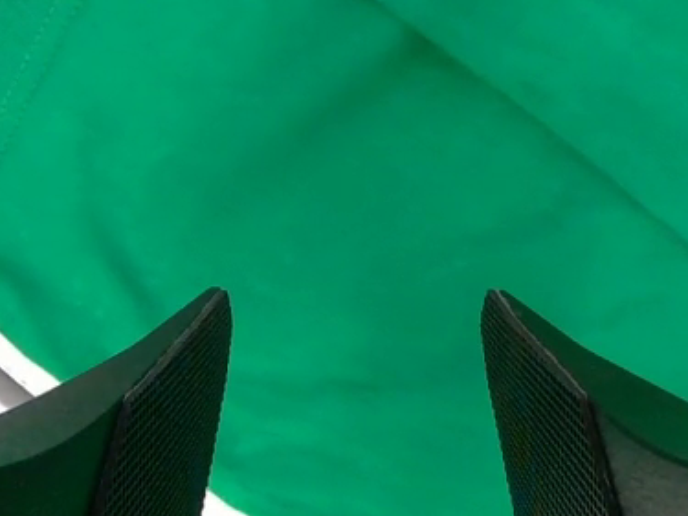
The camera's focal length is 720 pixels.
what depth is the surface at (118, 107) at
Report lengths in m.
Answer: about 0.216 metres
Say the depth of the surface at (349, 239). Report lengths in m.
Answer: about 0.214 metres
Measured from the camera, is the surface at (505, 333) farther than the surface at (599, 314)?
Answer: no
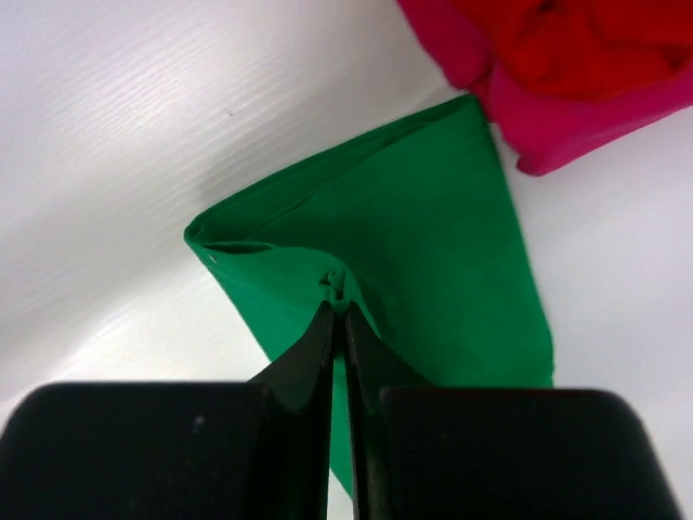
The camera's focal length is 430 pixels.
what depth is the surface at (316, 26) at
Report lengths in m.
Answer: about 0.203 metres
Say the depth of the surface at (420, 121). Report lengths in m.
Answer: about 0.216 metres
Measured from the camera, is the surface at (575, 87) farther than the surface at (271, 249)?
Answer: no
